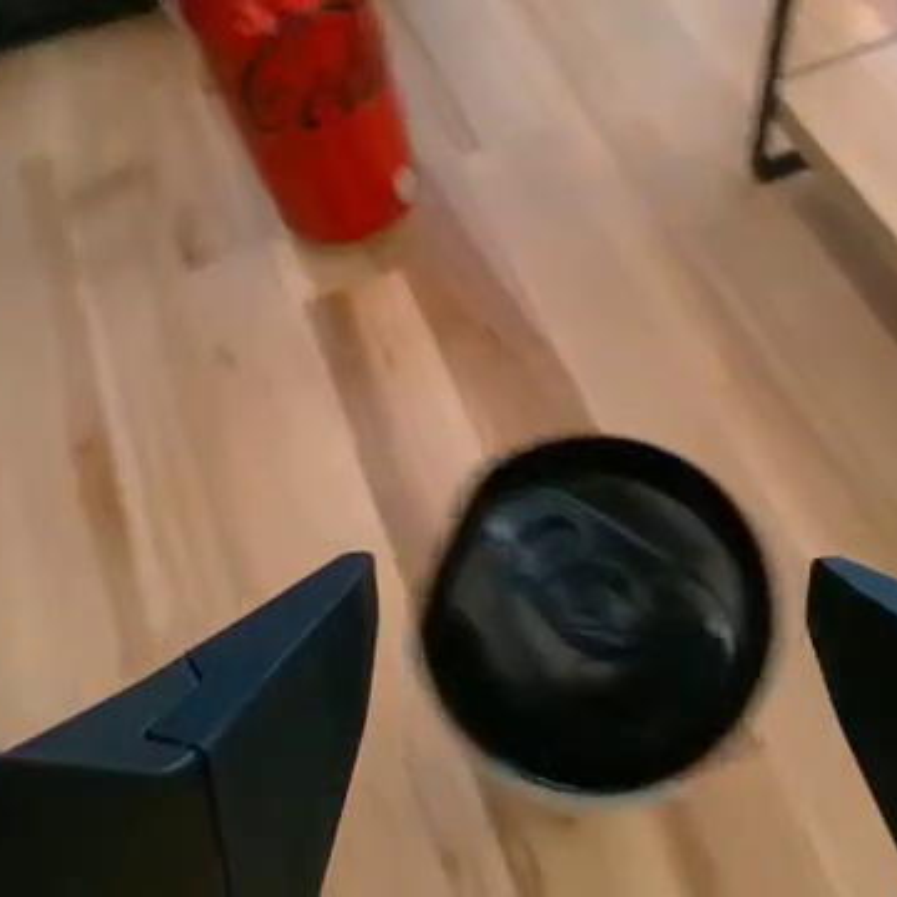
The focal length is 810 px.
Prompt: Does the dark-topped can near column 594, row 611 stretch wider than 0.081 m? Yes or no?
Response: No.

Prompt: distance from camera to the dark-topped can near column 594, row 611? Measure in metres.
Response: Estimated at 0.118 m.

